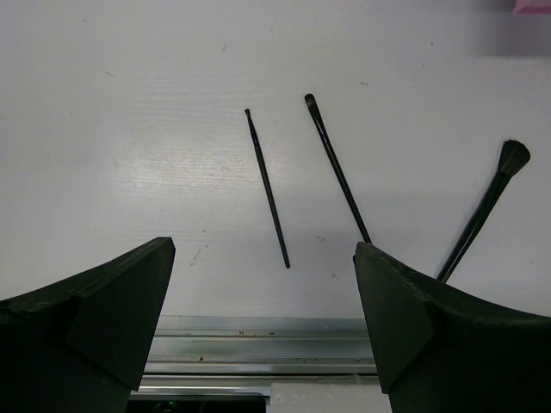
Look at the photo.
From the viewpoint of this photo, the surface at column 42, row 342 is 68 mm away.
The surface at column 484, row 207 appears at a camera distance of 336 mm.
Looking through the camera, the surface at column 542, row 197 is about 340 mm away.
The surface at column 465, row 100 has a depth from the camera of 334 mm.
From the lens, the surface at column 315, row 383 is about 349 mm away.
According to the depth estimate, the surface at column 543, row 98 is 334 mm from the camera.
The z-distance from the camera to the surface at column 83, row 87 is 334 mm.
